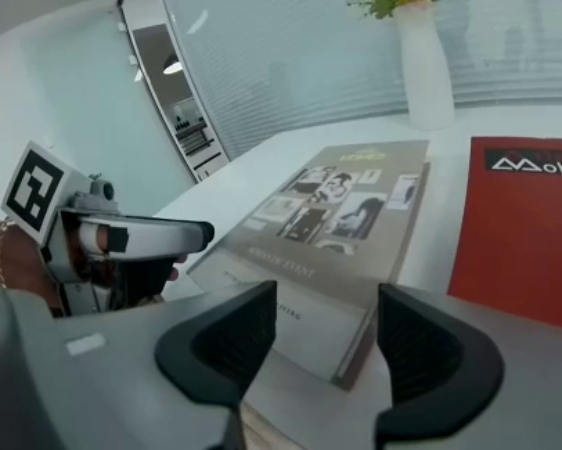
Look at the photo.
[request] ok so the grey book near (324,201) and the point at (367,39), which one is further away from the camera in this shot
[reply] The point at (367,39).
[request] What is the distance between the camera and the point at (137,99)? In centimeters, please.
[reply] 158.5 cm.
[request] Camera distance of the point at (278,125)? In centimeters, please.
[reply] 79.1 cm.
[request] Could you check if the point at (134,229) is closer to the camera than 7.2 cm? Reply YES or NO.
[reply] NO.
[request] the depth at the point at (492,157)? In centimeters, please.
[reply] 13.4 cm.
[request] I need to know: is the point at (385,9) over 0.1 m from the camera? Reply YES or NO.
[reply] YES.
